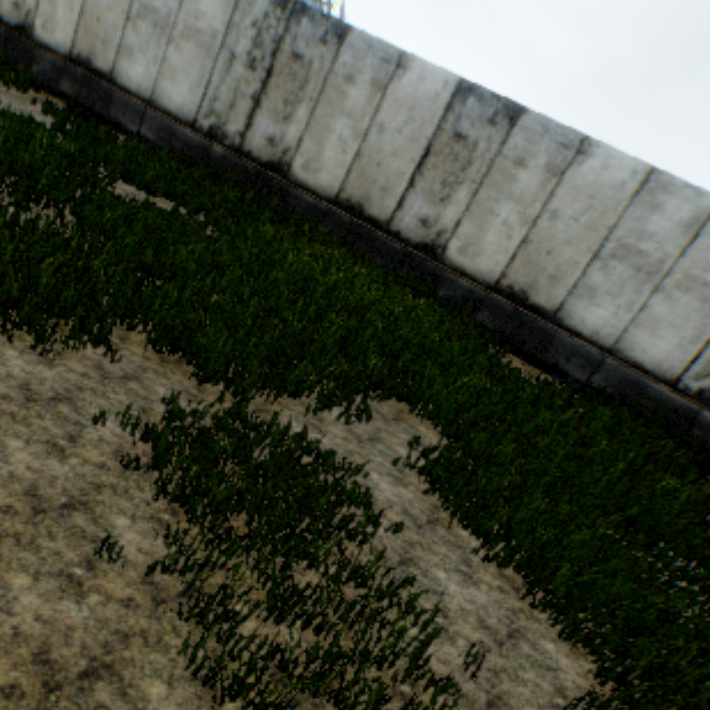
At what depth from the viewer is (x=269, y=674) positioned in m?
4.09

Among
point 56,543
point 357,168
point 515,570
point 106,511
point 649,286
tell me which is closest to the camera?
point 56,543

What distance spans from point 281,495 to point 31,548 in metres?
2.44

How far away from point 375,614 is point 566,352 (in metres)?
11.0

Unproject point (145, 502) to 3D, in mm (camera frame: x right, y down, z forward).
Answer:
(-1499, 1046, 5027)

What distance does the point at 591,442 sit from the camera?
37.5ft

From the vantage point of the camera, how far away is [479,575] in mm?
6507

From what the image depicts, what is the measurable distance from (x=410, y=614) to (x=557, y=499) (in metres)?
3.86

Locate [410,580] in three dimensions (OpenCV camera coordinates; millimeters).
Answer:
(408, 1709, 5521)

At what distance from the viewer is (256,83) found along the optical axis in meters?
16.3

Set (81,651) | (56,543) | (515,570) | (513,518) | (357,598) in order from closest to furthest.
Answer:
(81,651)
(56,543)
(357,598)
(515,570)
(513,518)

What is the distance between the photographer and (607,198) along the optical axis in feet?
48.2

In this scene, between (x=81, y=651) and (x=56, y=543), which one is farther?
(x=56, y=543)

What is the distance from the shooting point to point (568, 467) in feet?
32.1

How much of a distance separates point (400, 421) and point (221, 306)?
261cm

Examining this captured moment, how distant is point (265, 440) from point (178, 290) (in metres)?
2.68

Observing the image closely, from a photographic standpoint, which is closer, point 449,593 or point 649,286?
point 449,593

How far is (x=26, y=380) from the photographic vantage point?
18.8ft

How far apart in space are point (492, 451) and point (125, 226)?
555cm

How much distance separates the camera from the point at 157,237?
1053 cm

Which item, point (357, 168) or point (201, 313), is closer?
point (201, 313)

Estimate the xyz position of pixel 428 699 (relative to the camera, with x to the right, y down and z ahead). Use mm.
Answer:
(480, 2231, 4620)

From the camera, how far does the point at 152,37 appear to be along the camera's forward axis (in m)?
16.9
